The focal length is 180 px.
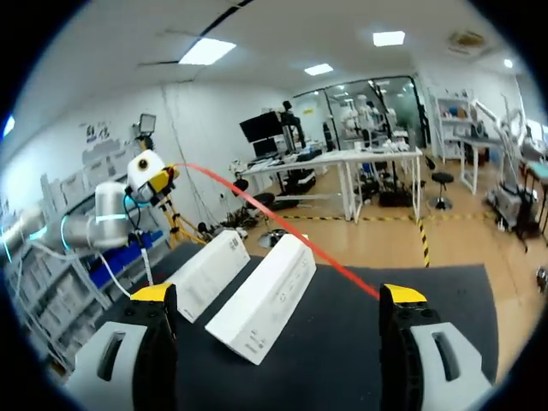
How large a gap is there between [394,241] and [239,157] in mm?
3007

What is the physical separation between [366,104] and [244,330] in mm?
3086

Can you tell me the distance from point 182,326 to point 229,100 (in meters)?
3.838

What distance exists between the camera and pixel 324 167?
3951 millimetres

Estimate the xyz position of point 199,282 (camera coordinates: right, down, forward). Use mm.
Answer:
(-200, 186, 401)

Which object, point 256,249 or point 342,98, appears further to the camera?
point 342,98

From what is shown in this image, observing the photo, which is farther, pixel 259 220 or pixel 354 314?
pixel 259 220

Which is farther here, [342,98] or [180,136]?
[342,98]

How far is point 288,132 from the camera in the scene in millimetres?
3080

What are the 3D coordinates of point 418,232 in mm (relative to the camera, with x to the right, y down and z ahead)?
(1353, 222, 1358)

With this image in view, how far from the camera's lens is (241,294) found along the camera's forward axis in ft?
0.947

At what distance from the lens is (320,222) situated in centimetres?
216.8

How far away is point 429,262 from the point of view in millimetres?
1014

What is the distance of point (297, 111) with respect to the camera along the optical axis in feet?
17.096

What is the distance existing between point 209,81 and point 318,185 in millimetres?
3029

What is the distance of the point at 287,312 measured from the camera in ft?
1.055

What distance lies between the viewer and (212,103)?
2809 mm
